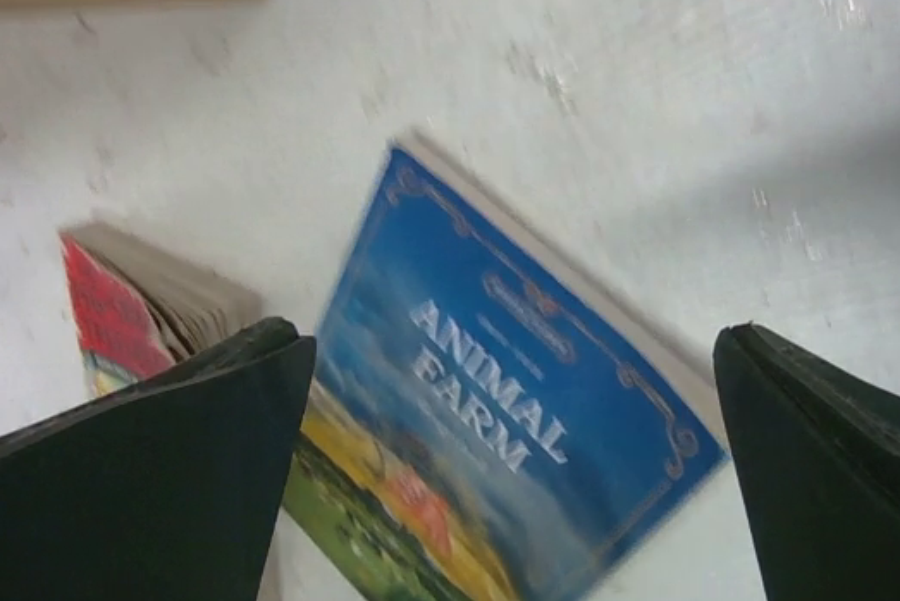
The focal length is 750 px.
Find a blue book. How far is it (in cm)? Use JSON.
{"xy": [511, 438], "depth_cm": 26.7}
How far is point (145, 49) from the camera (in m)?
0.325
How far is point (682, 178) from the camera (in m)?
0.210
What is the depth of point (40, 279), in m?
0.448
